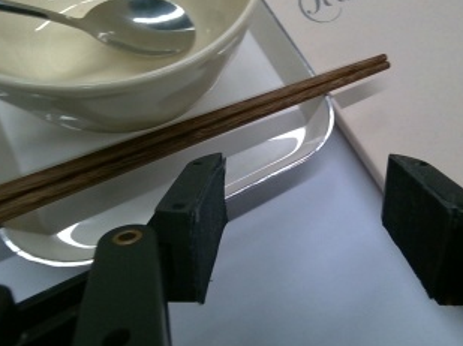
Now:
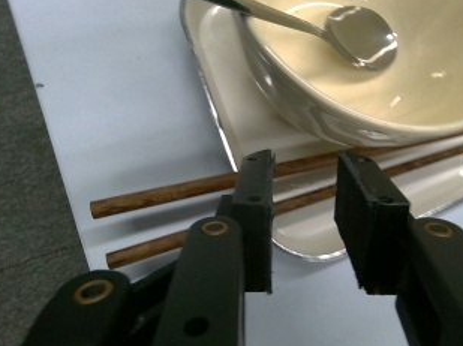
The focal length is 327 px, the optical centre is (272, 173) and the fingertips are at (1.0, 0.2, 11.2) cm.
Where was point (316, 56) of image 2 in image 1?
[102, 51]
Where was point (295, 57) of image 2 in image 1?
[75, 55]
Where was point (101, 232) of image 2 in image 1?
out of view
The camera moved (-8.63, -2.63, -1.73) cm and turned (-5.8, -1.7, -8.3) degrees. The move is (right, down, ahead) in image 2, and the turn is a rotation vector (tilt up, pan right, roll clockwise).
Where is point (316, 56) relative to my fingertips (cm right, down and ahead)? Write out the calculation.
Match in image 1: (102, 51)
Lens distortion: small
Without the rotation = (102, 51) rotated by (5.8, 1.7, 8.3) degrees = (129, -10)
Disparity in x = 129 - 316 = -187 px
Pixels from centre = 129 - 272 = -143 px
Depth = (focal length × move right - pixels from centre × move ahead) / disparity = (327 × (-8.63) - (-143) × (-1.73)) / (-187) = (-2822.01 - 247.39) / (-187) = -3069.4 / (-187) = 16.4 cm
Right of the camera = (x - centre x) × depth / focal length = (316 - 272) × 16.4 / 327 = 2.2 cm
Down from the camera = (y - centre y) × depth / focal length = (56 - 173) × 16.4 / 327 = -5.9 cm
Offset = (right, down, depth) - fingertips = (2.2, -5.9, 16.4) - (1.0, 0.2, 11.2) = (1.2, -6.1, 5.2) cm
Is that point where the fingertips would close? no
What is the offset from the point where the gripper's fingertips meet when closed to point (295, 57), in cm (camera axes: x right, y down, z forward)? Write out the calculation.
Match in image 1: (75, 55)
Lens distortion: small
Without the rotation = (75, 55) rotated by (5.8, 1.7, 8.3) degrees = (101, -9)
Disparity in x = 101 - 295 = -194 px
Pixels from centre = 101 - 272 = -171 px
Depth = (focal length × move right - pixels from centre × move ahead) / disparity = (327 × (-8.63) - (-171) × (-1.73)) / (-194) = (-2822.01 - 295.83) / (-194) = -3117.84 / (-194) = 16.1 cm
Right of the camera = (x - centre x) × depth / focal length = (295 - 272) × 16.1 / 327 = 1.1 cm
Down from the camera = (y - centre y) × depth / focal length = (57 - 173) × 16.1 / 327 = -5.7 cm
Offset = (right, down, depth) - fingertips = (1.1, -5.7, 16.1) - (1.0, 0.2, 11.2) = (0.1, -5.9, 4.9) cm
Is that point where the fingertips would close? no
